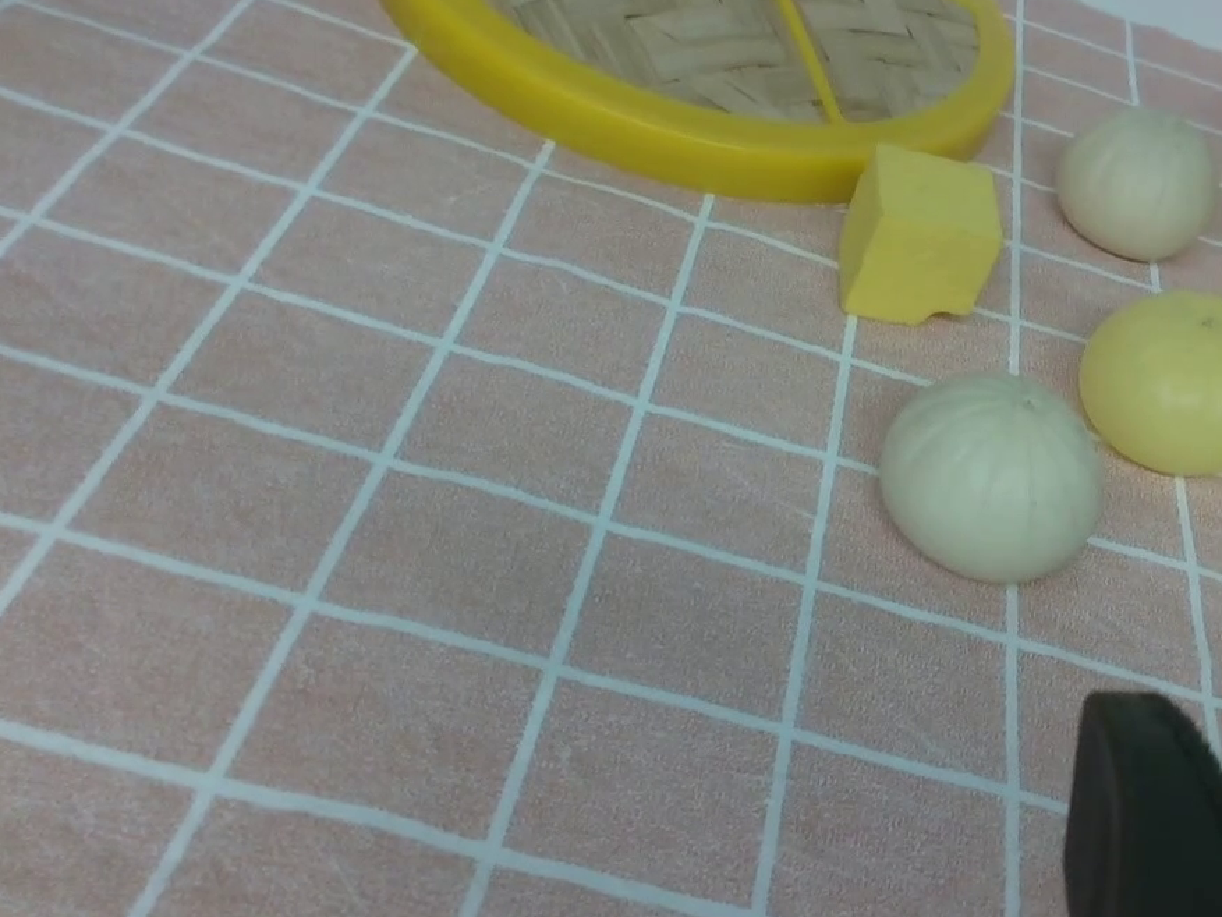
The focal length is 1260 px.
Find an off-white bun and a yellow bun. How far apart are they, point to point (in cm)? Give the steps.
Off-white bun: at (992, 477), depth ≈ 27.7 cm
Yellow bun: at (1187, 383), depth ≈ 32.1 cm
Gap in the image plane ≈ 6.2 cm
Depth gap = 32.1 - 27.7 = 4.4 cm
Straight-line distance = √(gap in the image plane² + depth gap²) = √(6.2² + 4.4²) = 7.6 cm
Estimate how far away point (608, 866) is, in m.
0.22
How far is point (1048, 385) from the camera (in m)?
0.35
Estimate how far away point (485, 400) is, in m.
0.29
